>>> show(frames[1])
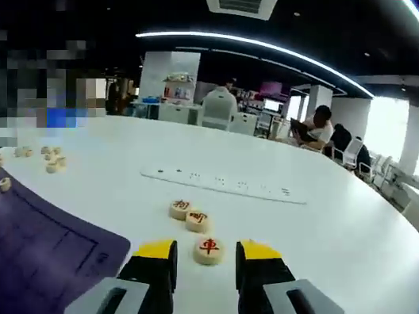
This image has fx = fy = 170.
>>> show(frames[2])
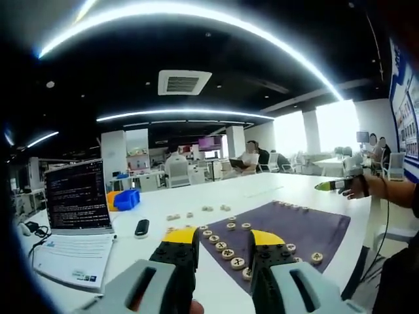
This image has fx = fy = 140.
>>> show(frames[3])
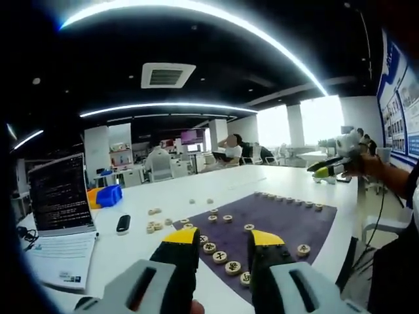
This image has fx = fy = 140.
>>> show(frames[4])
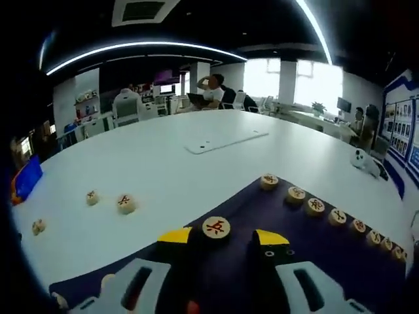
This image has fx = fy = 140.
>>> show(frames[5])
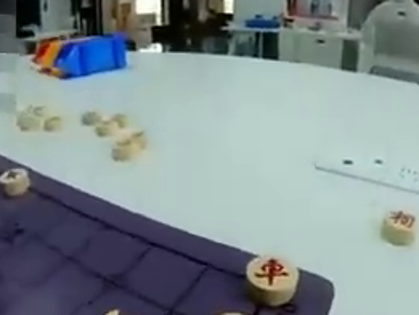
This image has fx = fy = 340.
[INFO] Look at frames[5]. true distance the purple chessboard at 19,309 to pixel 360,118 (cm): 44.0
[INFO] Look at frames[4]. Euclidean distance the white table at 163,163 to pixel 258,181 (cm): 17.3
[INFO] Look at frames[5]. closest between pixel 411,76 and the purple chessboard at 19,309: purple chessboard at 19,309
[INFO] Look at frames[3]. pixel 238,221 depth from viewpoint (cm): 37.6
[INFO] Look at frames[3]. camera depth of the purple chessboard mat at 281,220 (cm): 34.4
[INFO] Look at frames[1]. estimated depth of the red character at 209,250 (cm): 13.1
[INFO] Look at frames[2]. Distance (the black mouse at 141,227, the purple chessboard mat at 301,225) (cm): 51.2
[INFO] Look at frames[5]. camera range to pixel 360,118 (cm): 43.0
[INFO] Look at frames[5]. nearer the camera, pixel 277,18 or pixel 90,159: pixel 90,159
